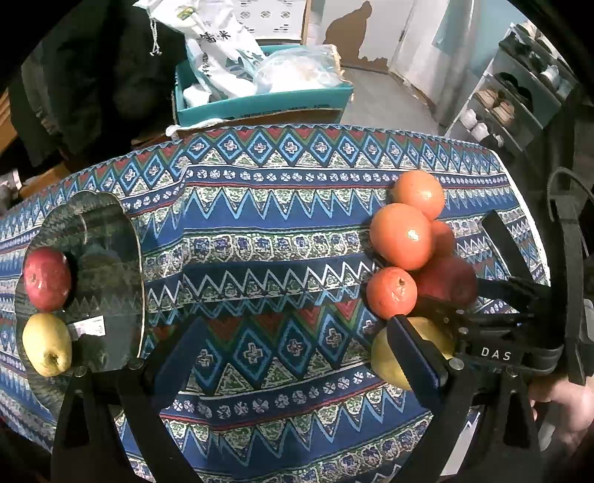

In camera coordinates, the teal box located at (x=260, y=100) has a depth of 340 mm.
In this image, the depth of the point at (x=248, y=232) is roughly 199 mm.
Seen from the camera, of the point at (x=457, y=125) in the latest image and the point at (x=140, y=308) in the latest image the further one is the point at (x=457, y=125) in the latest image.
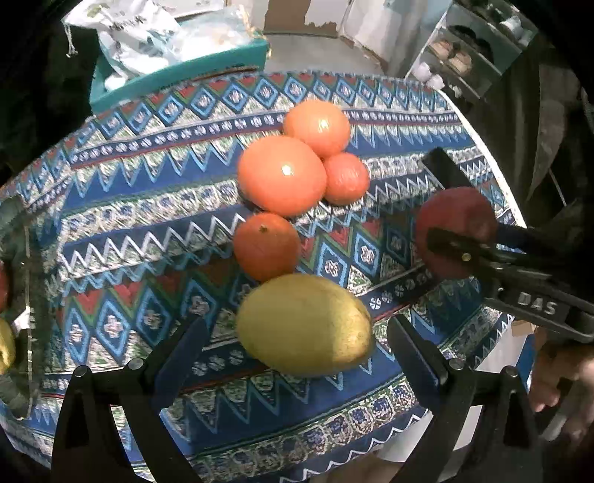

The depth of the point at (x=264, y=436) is 120 mm.
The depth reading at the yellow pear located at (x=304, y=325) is 108 mm.
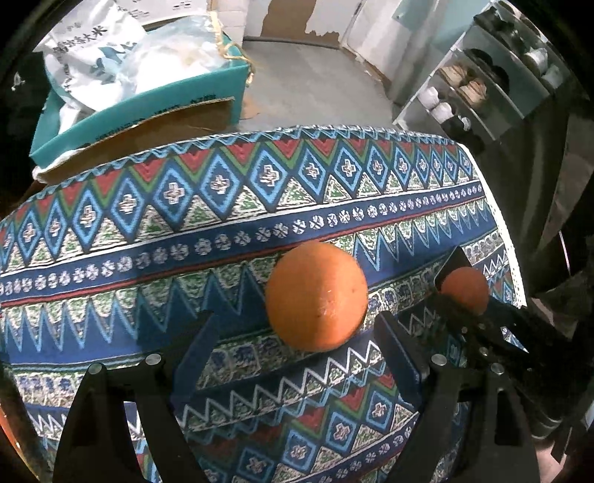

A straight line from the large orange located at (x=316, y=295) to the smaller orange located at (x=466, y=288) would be 121 mm long.
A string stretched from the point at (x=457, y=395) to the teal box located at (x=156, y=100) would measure 376 mm.
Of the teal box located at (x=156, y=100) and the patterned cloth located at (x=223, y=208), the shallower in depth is the patterned cloth.
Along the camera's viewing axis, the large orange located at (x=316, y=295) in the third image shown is 106 mm out.
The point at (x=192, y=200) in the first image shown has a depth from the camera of 191 mm.
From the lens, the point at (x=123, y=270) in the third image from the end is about 183 mm away.
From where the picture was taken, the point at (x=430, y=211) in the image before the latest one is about 143 mm away.
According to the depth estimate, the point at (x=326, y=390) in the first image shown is 160 mm from the camera.
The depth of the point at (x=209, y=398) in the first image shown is 131 mm.
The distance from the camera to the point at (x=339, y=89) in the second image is 245 mm.
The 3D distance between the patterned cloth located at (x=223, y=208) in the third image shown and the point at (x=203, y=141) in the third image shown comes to 58 mm.
